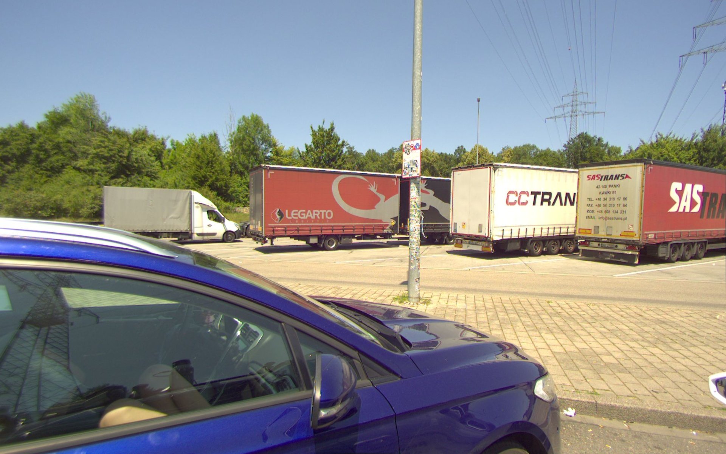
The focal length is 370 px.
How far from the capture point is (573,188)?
1607cm

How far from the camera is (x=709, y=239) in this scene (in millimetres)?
19490

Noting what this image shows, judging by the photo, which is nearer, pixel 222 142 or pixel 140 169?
pixel 140 169

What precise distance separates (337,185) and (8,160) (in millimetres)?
38342

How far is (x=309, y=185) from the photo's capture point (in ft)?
60.4

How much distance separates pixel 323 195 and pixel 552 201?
441 inches

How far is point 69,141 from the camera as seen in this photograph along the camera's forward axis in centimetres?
4361

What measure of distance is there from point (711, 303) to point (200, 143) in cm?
3905

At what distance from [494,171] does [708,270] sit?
7980mm

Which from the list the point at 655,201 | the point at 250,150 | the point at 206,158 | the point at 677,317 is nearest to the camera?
the point at 677,317

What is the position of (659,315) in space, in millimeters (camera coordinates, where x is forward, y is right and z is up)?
(5776, 4553, -1274)

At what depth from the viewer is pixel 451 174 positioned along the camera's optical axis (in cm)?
1765

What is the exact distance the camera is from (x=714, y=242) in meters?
18.4

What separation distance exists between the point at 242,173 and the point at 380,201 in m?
25.6

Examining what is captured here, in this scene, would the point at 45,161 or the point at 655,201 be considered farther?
the point at 45,161

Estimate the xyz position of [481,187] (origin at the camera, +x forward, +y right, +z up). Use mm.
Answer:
(16068, 4984, 1751)

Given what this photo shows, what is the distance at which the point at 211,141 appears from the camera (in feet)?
143

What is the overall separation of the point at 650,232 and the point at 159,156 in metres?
46.3

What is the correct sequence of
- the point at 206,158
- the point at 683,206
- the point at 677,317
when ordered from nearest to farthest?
the point at 677,317 < the point at 683,206 < the point at 206,158

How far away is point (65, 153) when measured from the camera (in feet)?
138

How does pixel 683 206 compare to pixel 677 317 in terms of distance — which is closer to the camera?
pixel 677 317

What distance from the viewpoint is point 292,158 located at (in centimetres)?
4343

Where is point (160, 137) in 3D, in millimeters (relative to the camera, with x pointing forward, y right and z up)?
(44437, -24517, 10512)
